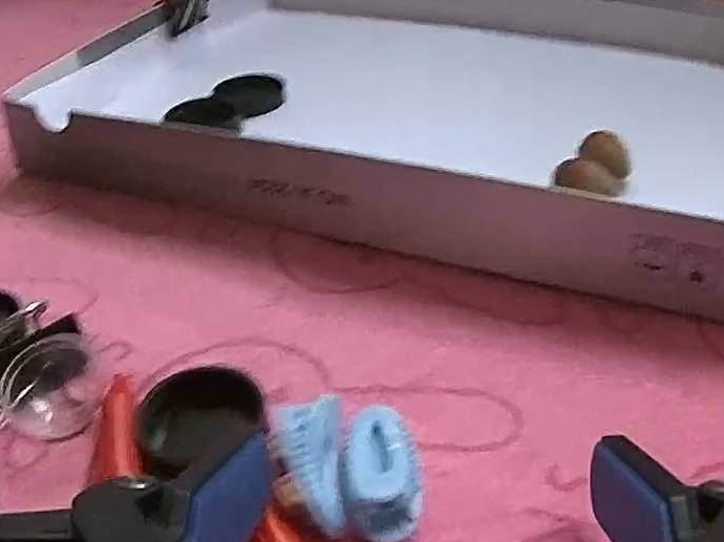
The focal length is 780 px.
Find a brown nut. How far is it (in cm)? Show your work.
Location: (577, 168)
Edges: (556, 168), (620, 184)
Span in the image = √((620 - 556)² + (184 - 168)²) = 66 px
Physical span ≈ 2.4 cm
Depth = focal length × physical span / span in the image = 780 × 2.4 / 66 = 28.4 cm
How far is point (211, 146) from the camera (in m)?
0.26
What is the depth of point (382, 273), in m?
0.25
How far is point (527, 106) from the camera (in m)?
0.35
